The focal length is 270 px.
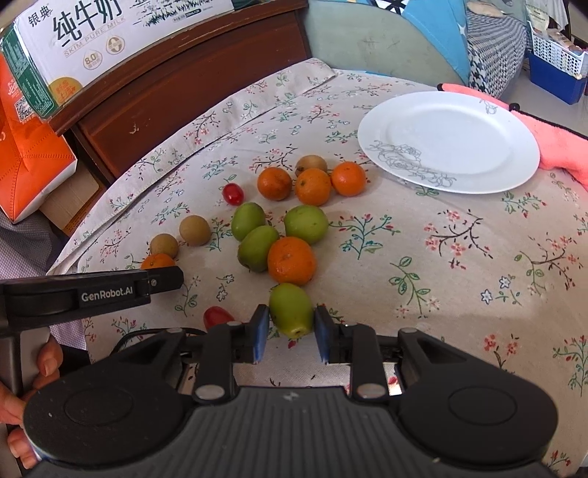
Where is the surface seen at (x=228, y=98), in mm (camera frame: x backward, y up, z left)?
(-392, 243, 99)

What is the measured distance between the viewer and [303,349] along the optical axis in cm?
16.7

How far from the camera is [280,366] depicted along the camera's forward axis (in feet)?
0.535

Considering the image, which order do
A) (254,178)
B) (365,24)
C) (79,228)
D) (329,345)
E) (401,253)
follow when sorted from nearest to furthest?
(329,345) < (401,253) < (254,178) < (79,228) < (365,24)

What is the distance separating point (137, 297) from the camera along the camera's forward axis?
13.8cm

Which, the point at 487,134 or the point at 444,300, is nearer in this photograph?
the point at 444,300

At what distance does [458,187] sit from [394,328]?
12.9 cm

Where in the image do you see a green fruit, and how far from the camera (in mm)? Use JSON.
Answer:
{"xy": [290, 307], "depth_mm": 141}

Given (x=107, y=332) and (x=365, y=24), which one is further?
(x=365, y=24)

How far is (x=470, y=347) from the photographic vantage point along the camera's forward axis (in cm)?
13.5

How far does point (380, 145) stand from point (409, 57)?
26.2 cm

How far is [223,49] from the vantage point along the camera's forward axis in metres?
0.355

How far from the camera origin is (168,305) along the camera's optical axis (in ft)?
0.717

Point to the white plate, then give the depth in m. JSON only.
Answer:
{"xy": [448, 139], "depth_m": 0.246}

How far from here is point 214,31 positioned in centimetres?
31.4

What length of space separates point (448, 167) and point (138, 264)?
32.8 centimetres

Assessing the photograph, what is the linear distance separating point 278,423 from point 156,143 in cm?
42.8

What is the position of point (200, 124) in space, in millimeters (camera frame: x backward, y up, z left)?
(-368, 186, 135)

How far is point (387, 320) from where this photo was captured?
0.163 m

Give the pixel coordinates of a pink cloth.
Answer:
(558, 139)

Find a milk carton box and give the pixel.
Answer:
[110,40]
